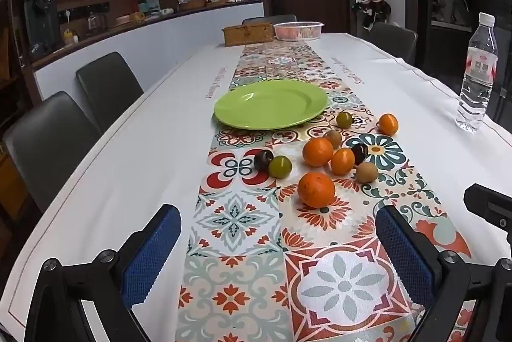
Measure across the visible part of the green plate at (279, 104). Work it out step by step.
True size ≈ 21.7 cm
Edge pixels: (214, 108), (327, 101)
Size in the image = sqrt((327 - 214)^2 + (108 - 101)^2) = 113 px
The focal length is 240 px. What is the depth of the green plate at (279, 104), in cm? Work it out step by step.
Depth = focal length * true size / size in the image = 240 * 21.7 / 113 = 46.1 cm
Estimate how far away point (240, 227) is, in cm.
23.9
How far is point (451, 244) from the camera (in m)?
0.181
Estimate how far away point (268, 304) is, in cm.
16.5
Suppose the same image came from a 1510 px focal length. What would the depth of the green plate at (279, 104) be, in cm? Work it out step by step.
Depth = focal length * true size / size in the image = 1510 * 21.7 / 113 = 290.0 cm
